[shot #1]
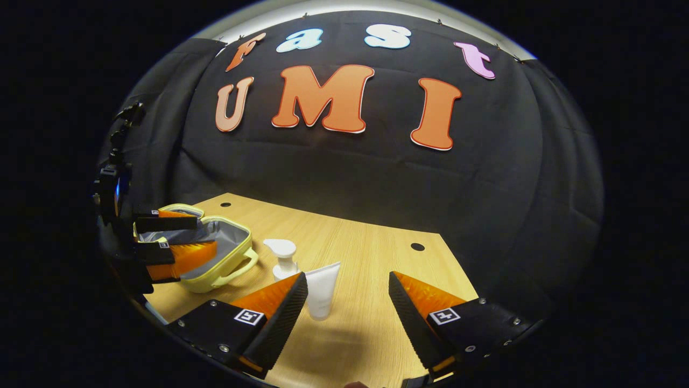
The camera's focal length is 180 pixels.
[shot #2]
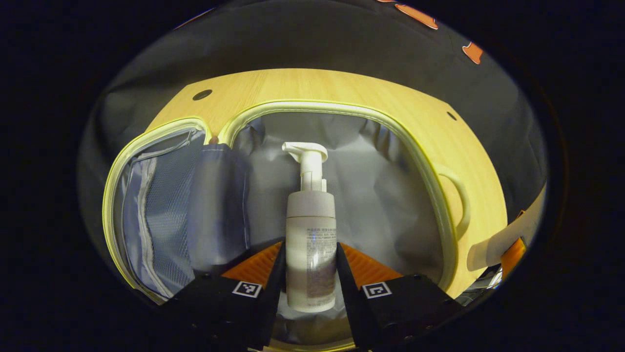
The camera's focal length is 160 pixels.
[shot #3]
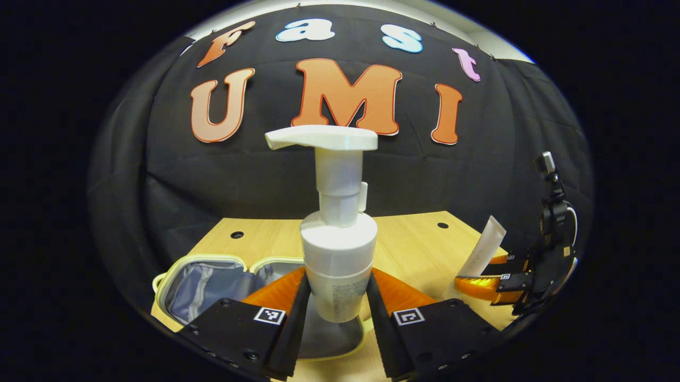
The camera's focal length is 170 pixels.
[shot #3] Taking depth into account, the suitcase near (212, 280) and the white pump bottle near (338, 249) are 16.1 inches apart.
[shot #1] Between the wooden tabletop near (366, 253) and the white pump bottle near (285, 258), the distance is 13.1 inches.
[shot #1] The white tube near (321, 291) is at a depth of 9.2 inches.
